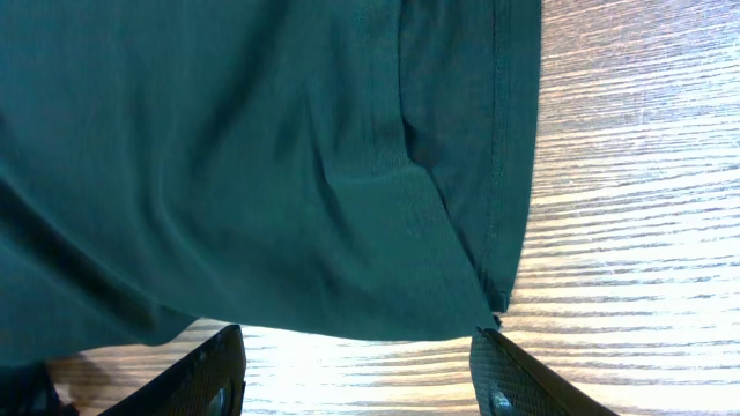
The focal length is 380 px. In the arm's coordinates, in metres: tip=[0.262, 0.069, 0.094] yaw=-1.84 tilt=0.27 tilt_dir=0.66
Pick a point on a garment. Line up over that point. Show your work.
Garment: pixel (268, 150)
Where the gripper would land: (411, 223)
Error right in the picture ≈ -0.078 m
Error up in the picture ≈ 0.035 m
Picture right, in the arm's axes = (cos(yaw), sin(yaw)) = (cos(-1.84), sin(-1.84)) = (-0.266, -0.964)
Picture up, in the arm's axes = (-sin(yaw), cos(yaw)) = (0.964, -0.266)
Move = error right · picture right + error up · picture up = -0.078 · (-0.266, -0.964) + 0.035 · (0.964, -0.266) = (0.054, 0.066) m
Goal = tip + move = (0.262, 0.069) + (0.054, 0.066) = (0.316, 0.135) m
Length of the move = √(0.054² + 0.066²) = 0.085 m
Lined up already (within 0.02 m)? 0.085 ≥ 0.02, so no
